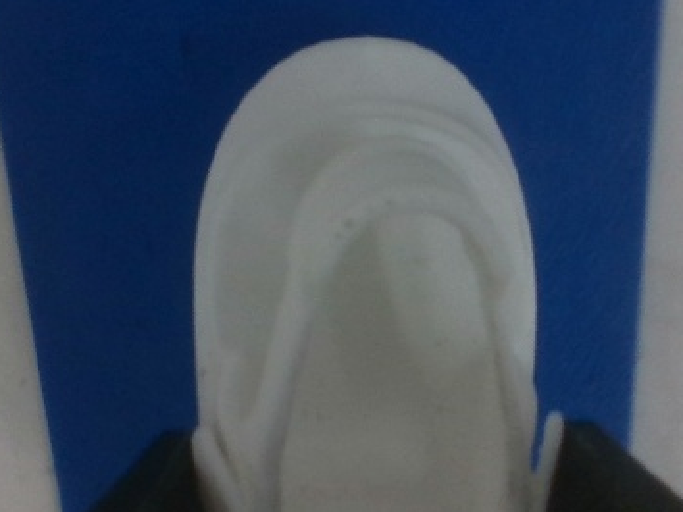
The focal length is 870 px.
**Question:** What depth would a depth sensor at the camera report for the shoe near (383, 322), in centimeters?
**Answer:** It's 14.2cm away.

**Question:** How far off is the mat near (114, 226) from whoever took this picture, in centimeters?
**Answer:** Looks like 15.6cm.

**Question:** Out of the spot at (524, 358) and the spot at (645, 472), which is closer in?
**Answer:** Should be the spot at (645, 472).

